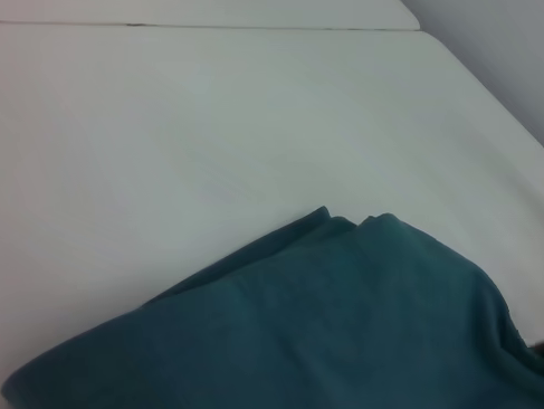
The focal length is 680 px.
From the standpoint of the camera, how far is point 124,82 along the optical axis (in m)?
0.423

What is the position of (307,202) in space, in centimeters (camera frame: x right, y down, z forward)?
(2.4, -0.1, 44.8)

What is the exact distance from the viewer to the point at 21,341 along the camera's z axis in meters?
0.274

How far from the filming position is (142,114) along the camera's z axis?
411mm

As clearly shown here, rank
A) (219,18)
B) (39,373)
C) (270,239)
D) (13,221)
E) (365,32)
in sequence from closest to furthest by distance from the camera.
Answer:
1. (39,373)
2. (13,221)
3. (270,239)
4. (219,18)
5. (365,32)

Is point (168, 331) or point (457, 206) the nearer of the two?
point (168, 331)

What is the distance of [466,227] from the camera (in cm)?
54.6

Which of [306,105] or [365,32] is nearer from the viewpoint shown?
[306,105]

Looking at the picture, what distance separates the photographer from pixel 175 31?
1.632ft

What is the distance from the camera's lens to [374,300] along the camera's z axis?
373mm

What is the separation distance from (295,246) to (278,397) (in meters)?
0.101

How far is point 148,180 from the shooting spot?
0.377 meters

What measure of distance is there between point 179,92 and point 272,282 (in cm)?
16.5

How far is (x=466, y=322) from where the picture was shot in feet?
1.308

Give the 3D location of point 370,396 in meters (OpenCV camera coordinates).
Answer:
(0.047, 0.093, 0.333)

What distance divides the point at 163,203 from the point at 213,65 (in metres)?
0.161

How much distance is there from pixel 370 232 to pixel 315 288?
6.2cm

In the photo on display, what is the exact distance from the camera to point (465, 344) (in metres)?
0.391

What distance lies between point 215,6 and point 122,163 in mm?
235

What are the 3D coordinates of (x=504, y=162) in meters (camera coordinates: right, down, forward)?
(0.229, -0.042, 0.679)

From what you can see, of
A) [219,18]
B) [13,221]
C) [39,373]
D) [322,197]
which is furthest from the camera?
[219,18]

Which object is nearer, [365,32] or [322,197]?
[322,197]

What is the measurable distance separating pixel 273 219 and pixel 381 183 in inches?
5.27
